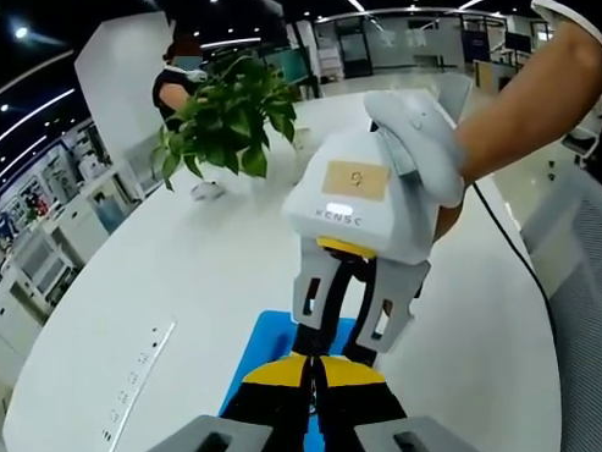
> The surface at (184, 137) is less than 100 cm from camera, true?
Yes
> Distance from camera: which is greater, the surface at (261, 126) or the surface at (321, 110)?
surface at (321, 110)
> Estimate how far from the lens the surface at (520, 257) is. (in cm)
29
